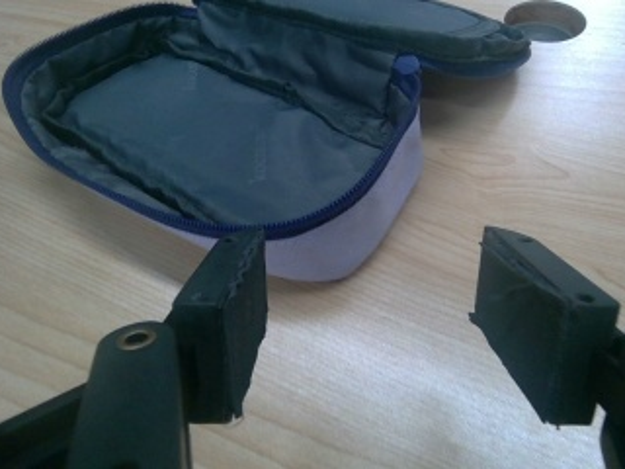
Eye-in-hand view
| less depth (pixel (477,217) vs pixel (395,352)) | Pixel (395,352) |
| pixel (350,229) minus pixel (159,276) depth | -3.6 cm |
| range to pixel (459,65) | 20.2 cm |
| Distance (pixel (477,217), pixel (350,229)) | 6.7 cm |
